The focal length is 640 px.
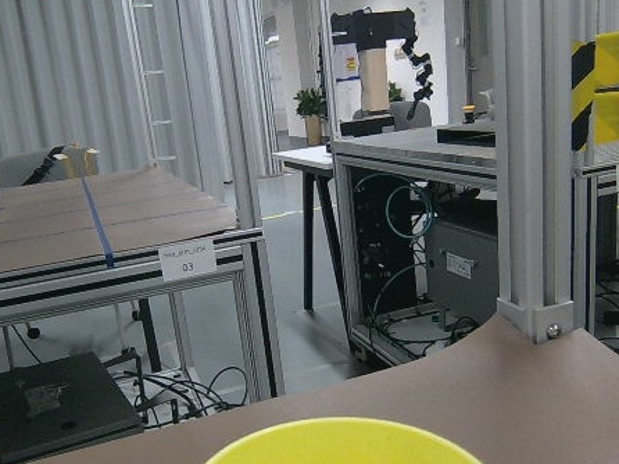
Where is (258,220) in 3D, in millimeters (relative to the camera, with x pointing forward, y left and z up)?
(993, 78, 18)

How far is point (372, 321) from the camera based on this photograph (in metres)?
2.49

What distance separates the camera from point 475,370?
37.3cm

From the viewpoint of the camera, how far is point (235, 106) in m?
0.94

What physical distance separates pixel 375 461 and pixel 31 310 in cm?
81.8

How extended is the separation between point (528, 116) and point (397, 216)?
214.3 centimetres

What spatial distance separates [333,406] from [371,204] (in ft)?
6.89

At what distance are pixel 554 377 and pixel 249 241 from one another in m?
0.67

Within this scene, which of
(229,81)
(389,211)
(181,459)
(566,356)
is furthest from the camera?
(389,211)

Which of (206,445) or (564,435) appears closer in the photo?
(564,435)

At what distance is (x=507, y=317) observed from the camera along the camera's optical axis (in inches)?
16.06

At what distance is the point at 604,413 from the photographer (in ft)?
1.03

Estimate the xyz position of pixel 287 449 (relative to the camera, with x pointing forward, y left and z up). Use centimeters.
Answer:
(16.7, 0.6, -5.7)

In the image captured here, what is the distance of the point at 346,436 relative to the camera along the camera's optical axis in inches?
6.60

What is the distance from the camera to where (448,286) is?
221.6cm

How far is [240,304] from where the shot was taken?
1008 mm

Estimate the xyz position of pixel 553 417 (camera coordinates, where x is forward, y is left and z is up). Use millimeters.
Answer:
(317, -121, -92)

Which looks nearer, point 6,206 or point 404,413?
point 404,413

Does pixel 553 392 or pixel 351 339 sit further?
pixel 351 339

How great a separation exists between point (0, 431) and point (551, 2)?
4.780 feet

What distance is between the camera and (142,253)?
933 millimetres

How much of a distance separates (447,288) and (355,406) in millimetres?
1928

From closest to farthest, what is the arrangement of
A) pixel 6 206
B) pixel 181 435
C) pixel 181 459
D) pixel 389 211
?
1. pixel 181 459
2. pixel 181 435
3. pixel 6 206
4. pixel 389 211
